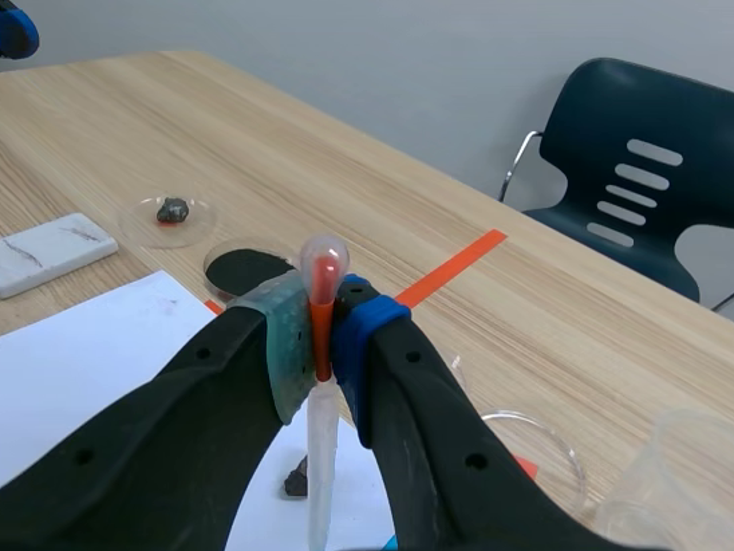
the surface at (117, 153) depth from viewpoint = 61.8 centimetres.
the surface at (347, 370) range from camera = 10.5 centimetres.
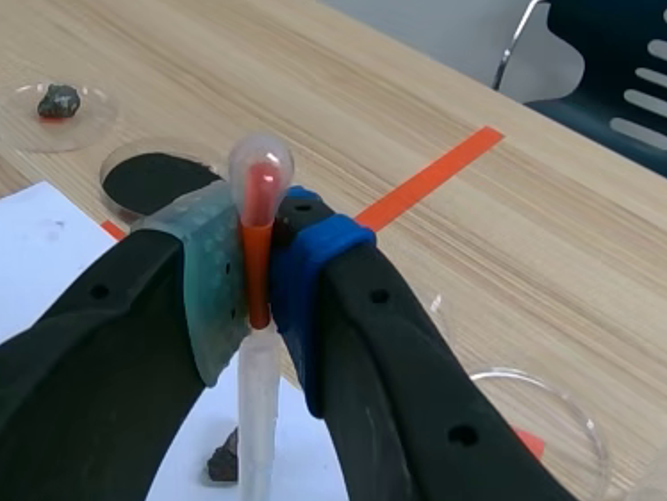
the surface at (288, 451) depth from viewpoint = 35.4 centimetres.
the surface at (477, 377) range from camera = 40.6 centimetres.
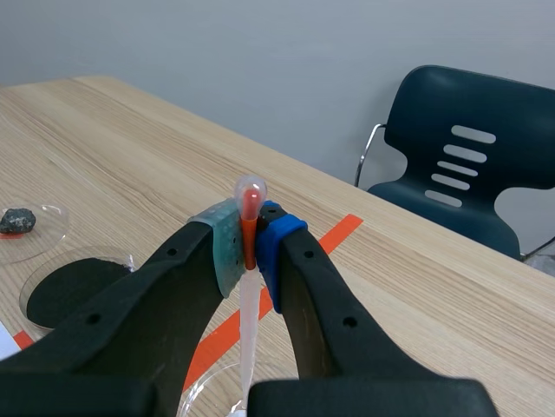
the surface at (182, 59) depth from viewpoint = 97.8 centimetres.
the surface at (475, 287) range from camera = 33.7 centimetres.
